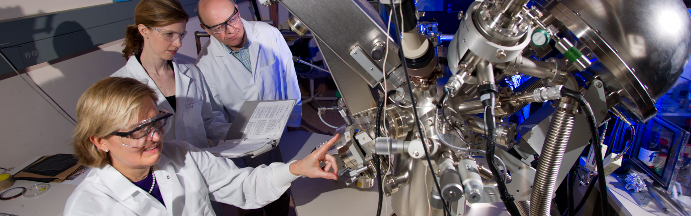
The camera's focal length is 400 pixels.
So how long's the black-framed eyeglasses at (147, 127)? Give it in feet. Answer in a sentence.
At its longest, the black-framed eyeglasses at (147, 127) measures roughly 0.5 ft.

